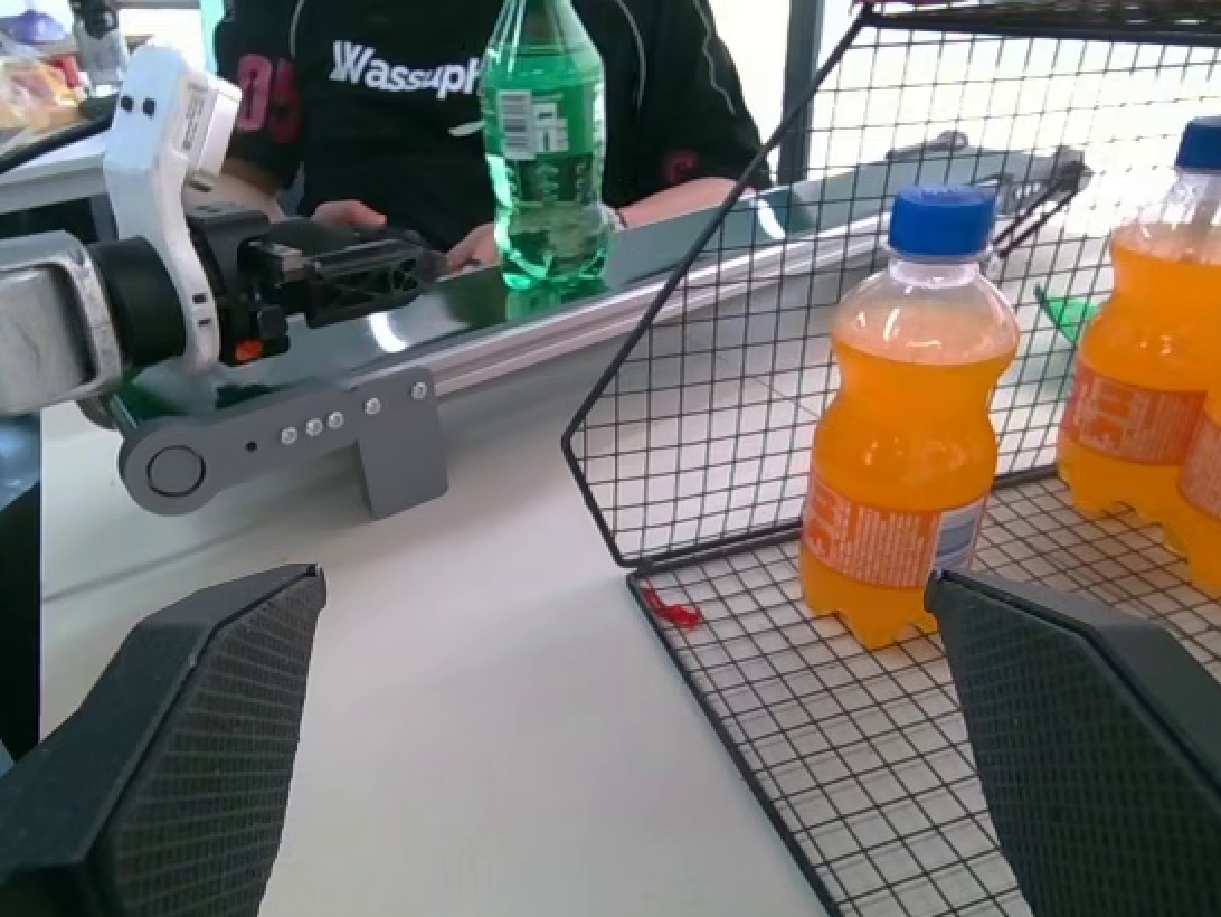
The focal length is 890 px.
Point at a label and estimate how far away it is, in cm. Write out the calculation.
Pixel: (1130, 423)
Endpoints: (1122, 460), (1139, 388)
Size in the image = √((1139 - 1122)² + (460 - 388)²) = 74 px
Real size ≈ 3.0 cm
Distance = focal length · real size / size in the image = 890 · 3.0 / 74 = 36.1 cm
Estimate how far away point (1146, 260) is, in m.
0.330
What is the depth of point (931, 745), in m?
0.288
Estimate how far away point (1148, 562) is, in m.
0.353
